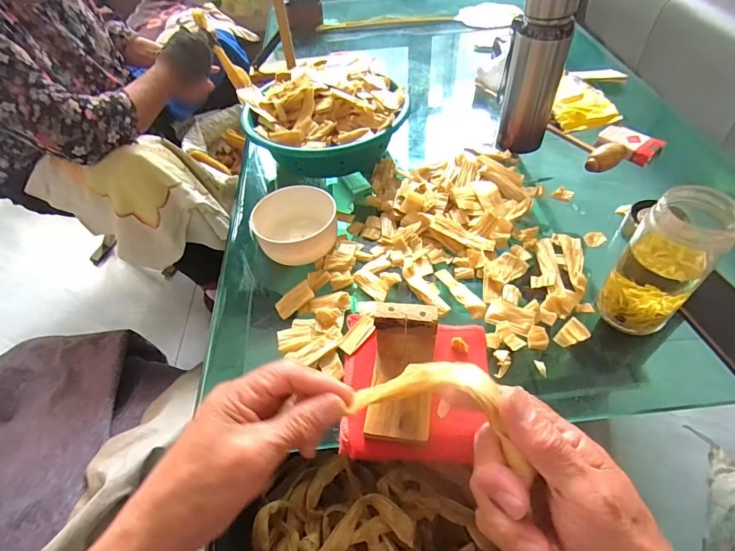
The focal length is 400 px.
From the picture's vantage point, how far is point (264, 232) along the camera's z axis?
54.0 centimetres

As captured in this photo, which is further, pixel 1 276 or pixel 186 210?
pixel 1 276

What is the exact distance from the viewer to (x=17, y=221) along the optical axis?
4.338 ft

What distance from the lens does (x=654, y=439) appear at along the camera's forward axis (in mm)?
774

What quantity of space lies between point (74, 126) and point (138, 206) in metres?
0.15

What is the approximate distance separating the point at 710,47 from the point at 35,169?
1497mm

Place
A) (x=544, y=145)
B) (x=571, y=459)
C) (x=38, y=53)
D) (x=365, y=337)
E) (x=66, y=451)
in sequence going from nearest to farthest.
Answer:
(x=571, y=459) < (x=365, y=337) < (x=66, y=451) < (x=38, y=53) < (x=544, y=145)

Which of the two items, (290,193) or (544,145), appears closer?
(290,193)

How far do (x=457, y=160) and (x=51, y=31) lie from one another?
723 millimetres

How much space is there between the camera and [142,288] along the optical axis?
1.12 m

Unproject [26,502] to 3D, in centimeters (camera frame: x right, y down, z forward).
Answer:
(-45.9, 30.6, 54.4)

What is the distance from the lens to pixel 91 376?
2.484 ft

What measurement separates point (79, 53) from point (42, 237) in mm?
709

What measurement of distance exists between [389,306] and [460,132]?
866 millimetres

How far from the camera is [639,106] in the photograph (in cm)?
74.6

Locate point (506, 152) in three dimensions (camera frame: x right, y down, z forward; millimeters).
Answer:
(223, -197, 648)

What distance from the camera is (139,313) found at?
3.754ft

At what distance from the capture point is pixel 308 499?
0.49 metres

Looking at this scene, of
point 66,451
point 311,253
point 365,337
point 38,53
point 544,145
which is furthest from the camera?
point 544,145

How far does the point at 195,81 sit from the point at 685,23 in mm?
1150

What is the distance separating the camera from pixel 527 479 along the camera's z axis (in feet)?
0.71

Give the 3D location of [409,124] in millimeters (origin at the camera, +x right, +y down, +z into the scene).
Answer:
(113, -409, 1094)

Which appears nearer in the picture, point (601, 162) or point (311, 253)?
point (311, 253)
